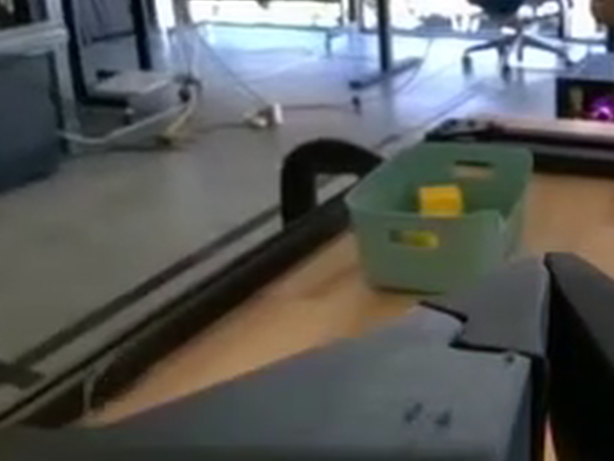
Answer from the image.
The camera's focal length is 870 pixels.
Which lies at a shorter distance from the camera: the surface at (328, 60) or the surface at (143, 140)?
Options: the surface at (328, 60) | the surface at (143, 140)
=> the surface at (143, 140)
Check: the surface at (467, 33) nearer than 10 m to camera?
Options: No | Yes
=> Yes
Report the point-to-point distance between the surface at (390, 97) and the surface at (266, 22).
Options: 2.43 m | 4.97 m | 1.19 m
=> 1.19 m
